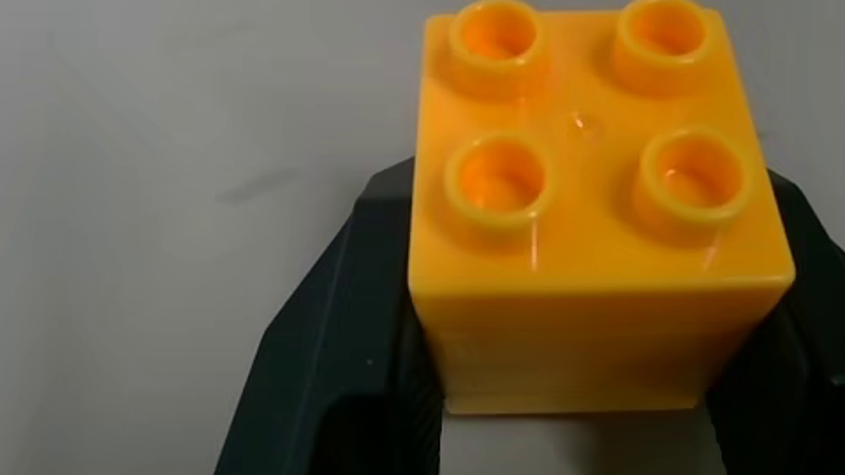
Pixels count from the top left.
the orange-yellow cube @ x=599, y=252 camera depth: 6.2 cm.
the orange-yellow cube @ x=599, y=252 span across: 3.4 cm.
